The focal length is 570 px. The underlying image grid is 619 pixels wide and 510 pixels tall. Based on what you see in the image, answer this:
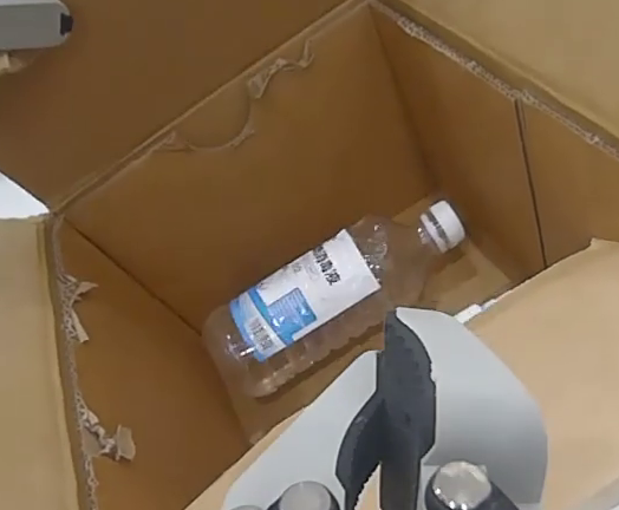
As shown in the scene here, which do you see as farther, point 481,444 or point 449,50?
point 449,50

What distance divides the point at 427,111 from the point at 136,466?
0.860 feet

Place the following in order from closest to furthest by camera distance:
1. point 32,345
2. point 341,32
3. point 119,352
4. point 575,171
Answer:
point 575,171
point 32,345
point 119,352
point 341,32

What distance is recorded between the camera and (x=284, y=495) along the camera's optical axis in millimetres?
85

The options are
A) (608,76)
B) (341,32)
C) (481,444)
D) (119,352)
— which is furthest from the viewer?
(341,32)

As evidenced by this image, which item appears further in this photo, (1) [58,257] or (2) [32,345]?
(1) [58,257]

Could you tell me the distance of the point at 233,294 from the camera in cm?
43.9

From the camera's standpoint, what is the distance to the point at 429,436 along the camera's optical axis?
0.085 metres

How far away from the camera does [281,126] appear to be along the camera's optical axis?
1.248 feet

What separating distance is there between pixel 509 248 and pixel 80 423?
0.855ft

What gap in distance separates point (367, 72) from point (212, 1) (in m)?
0.100

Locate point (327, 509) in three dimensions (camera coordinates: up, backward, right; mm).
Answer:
(-38, -81, 2)

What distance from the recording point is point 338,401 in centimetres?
10.7

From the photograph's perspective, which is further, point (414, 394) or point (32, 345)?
point (32, 345)

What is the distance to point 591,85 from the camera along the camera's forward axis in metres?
0.208

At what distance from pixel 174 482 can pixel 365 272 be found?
0.163 meters

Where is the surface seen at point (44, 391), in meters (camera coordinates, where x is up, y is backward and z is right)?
(-0.059, -0.251, -0.114)

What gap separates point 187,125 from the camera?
1.197ft

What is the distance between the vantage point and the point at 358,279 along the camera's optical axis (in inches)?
13.89

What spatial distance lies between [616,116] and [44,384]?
0.831 ft

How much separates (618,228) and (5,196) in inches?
96.60

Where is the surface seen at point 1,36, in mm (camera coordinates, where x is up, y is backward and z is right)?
(92, -274, -131)

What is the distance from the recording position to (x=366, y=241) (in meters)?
0.369
